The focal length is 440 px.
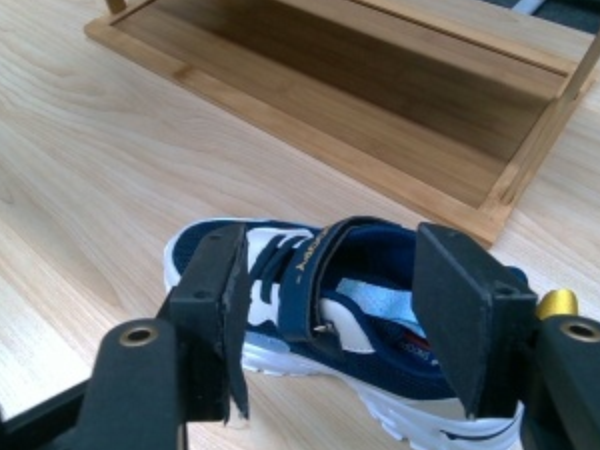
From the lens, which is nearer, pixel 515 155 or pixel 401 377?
pixel 401 377

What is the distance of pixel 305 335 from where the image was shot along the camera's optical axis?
18.4cm

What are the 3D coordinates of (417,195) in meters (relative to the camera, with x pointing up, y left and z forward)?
(0.022, -0.086, 0.323)

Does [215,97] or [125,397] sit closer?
[125,397]

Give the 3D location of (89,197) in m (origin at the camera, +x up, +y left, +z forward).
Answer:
(0.023, 0.170, 0.348)

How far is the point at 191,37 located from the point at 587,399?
48.2 cm

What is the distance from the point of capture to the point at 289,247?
24.0 cm

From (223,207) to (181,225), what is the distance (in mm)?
34

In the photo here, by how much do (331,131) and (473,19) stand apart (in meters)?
0.224

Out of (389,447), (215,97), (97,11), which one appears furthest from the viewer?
(97,11)

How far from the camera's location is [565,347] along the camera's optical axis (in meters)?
0.064

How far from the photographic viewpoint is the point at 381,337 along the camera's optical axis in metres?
0.200

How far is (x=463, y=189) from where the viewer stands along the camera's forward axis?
32.9 cm

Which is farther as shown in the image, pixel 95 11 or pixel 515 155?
pixel 95 11

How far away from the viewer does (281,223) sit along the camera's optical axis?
0.885 ft

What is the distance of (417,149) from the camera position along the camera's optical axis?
1.162 ft

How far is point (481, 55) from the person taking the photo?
416 millimetres

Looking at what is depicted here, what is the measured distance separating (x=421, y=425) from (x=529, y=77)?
1.077 feet

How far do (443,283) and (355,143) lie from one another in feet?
0.932

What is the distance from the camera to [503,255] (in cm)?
30.2

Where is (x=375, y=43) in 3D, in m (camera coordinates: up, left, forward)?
(0.182, -0.075, 0.435)

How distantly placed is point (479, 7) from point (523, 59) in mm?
101

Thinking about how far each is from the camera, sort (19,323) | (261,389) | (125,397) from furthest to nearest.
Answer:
(19,323) → (261,389) → (125,397)
